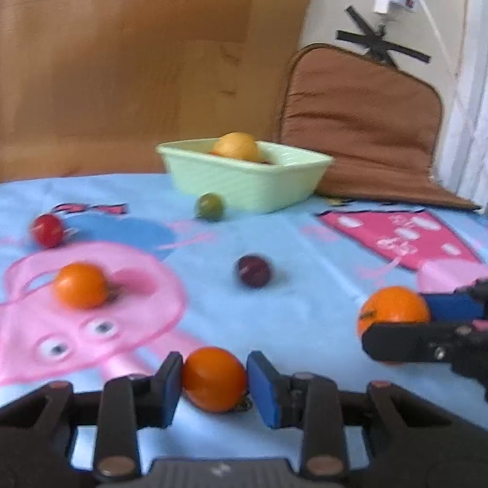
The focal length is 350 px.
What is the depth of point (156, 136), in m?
0.494
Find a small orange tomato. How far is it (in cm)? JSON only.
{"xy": [214, 379], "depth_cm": 14.0}
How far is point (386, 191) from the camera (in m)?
0.460
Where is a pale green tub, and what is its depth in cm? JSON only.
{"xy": [245, 180], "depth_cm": 33.6}
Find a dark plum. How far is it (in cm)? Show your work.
Position in the image: (253, 271)
Edge pixels: (234, 271), (274, 271)
Size in the image = 274 - 234 = 40 px
Physical size ≈ 2.8 cm
Distance from the camera = focal length * physical size / size in the image = 350 * 2.8 / 40 = 24.5 cm
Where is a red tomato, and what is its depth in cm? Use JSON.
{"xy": [49, 231], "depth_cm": 25.8}
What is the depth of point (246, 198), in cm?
35.2
